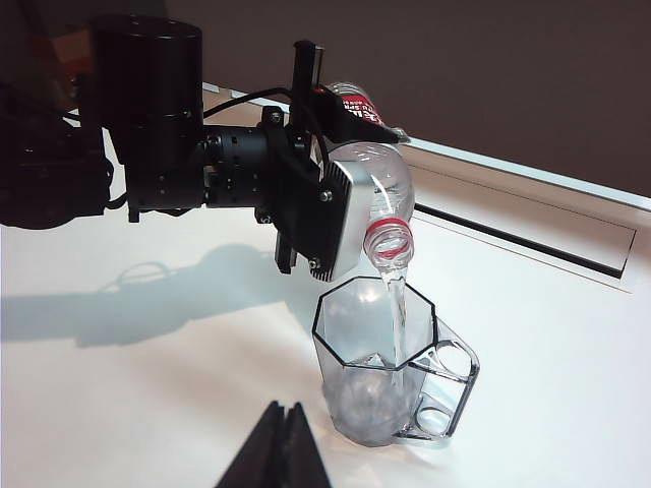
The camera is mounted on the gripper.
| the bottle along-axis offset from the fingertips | 183 mm |
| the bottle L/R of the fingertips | right |
